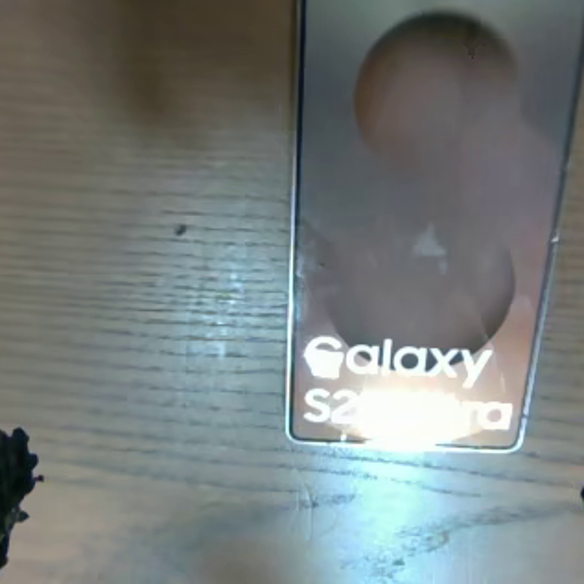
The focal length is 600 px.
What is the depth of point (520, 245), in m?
0.18
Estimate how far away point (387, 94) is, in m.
0.17
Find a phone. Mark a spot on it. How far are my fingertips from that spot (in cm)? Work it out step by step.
Where the fingertips would meet: at (302, 464), depth ~ 9.5 cm
Phone: at (444, 2), depth ~ 16.4 cm
Forward = object depth - fingertip depth = 16.4 - 9.5 = 6.9 cm
Right of the fingertips ~ 3.9 cm
Down from the fingertips ~ -10.3 cm
Total distance = sqrt(forward**2 + right**2 + down**2) = sqrt(6.9**2 + 3.9**2 + (-10.3)**2) = 13.0 cm
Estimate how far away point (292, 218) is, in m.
0.18
